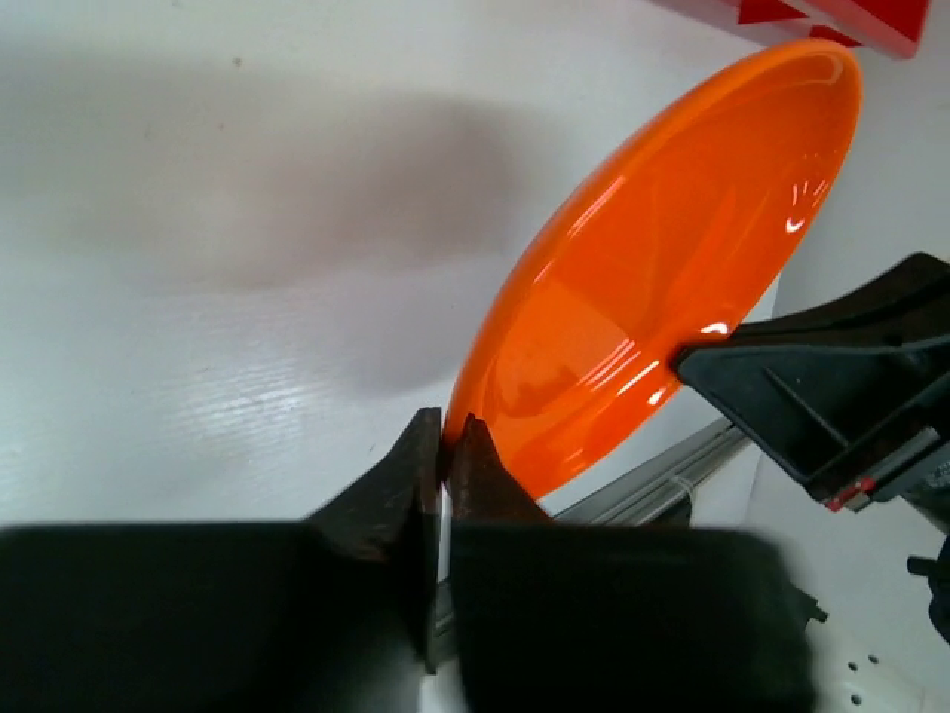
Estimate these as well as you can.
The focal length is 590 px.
(1) Which side would I find the orange plate near <671, 241> on relative to my fingers, left or right?
[a] right
[b] left
Solution: a
(2) Looking down the gripper's axis, how far ahead of the tips is the orange plate near <671, 241>?
[a] 3.3 cm
[b] 6.8 cm
[c] 0.8 cm
[d] 1.6 cm
Solution: b
